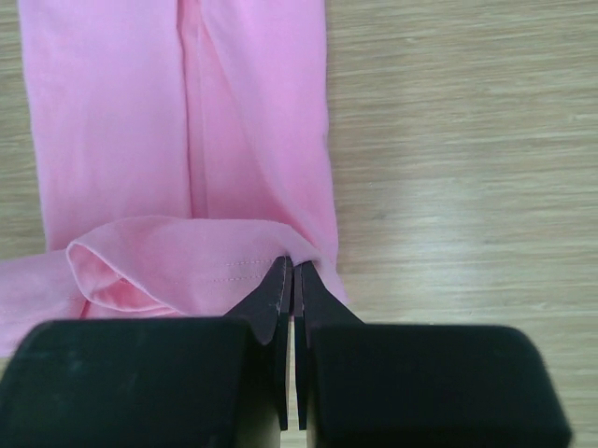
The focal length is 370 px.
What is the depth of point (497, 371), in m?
0.032
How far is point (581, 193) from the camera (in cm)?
25.7
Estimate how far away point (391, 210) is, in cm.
27.0
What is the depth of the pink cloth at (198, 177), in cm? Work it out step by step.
Actual size ≈ 23.2 cm
Edge pixels: (38, 177), (330, 177)
Apparent size = 330 − 38 = 292 px
Distance = focal length × actual size / apparent size = 370 × 23.2 / 292 = 29.4 cm
